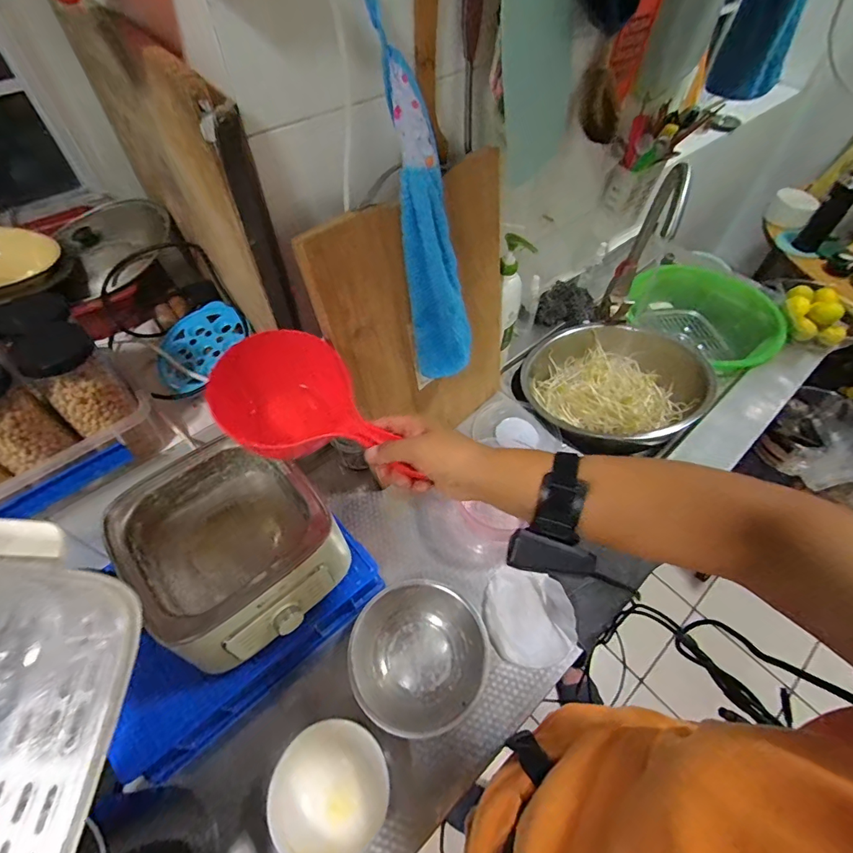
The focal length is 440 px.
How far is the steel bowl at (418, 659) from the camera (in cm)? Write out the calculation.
Opposite edges: (418, 579), (418, 739)
Physical size ≈ 22.3 cm
Size in the image = 739 - 579 = 160 px
Distance from the camera = focal length * physical size / size in the image = 440 * 22.3 / 160 = 61.3 cm
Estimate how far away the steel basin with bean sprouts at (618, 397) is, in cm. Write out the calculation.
Opposite edges: (518, 379), (716, 397)
Physical size ≈ 41.8 cm
Size in the image = sqrt((716 - 518)^2 + (397 - 379)^2) = 199 px
Distance from the camera = focal length * physical size / size in the image = 440 * 41.8 / 199 = 92.4 cm
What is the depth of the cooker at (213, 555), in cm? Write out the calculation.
Opposite edges: (145, 630), (332, 514)
Physical size ≈ 27.6 cm
Size in the image = sqrt((332 - 145)^2 + (630 - 514)^2) = 220 px
Distance from the camera = focal length * physical size / size in the image = 440 * 27.6 / 220 = 55.2 cm
